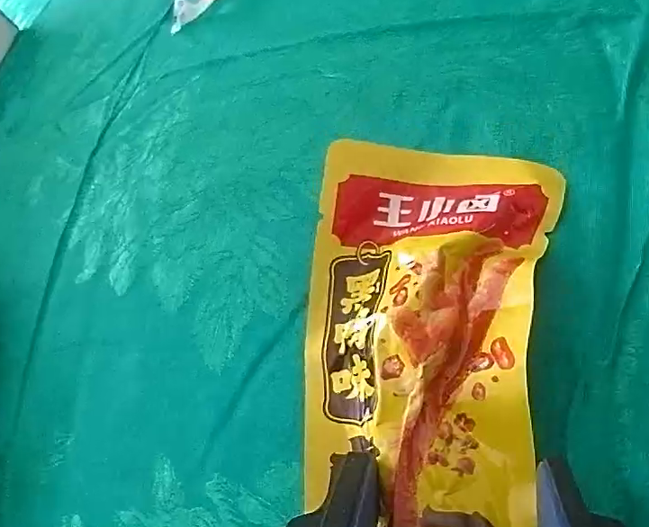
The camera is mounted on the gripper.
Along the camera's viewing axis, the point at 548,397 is 12.4 cm out.
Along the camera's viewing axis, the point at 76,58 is 34.1 cm out.
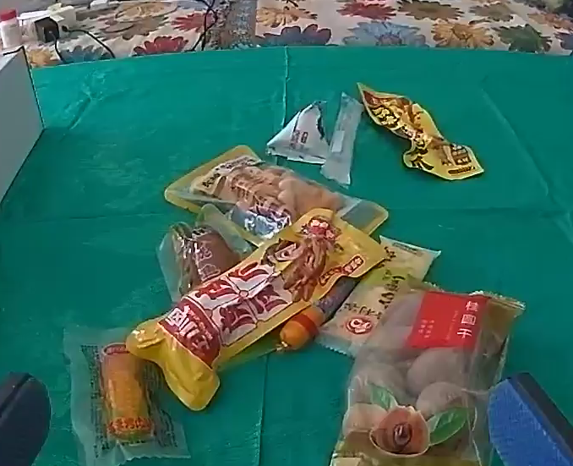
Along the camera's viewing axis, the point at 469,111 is 53.3 cm out.
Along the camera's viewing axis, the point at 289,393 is 27.5 cm out.
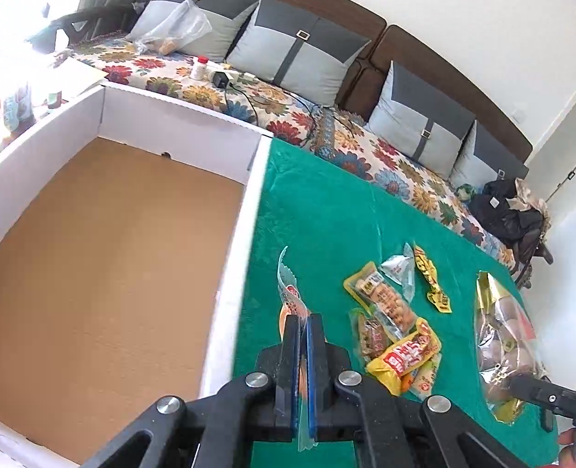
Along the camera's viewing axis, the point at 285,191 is 52.2 cm out.
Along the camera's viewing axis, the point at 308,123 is 101.8 cm out.
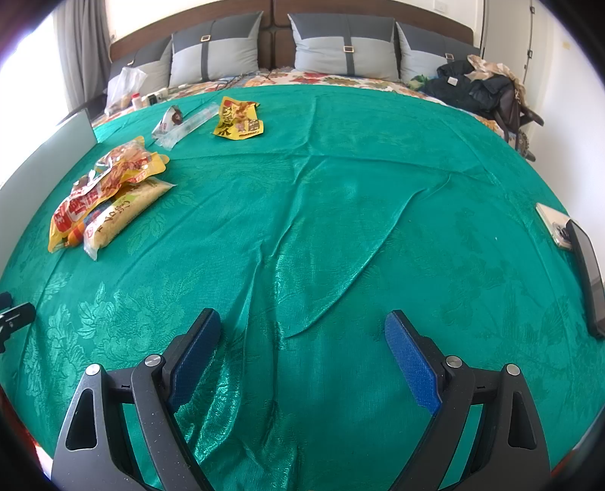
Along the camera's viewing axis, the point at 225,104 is 33.3 cm out.
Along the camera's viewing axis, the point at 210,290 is 12.9 cm out.
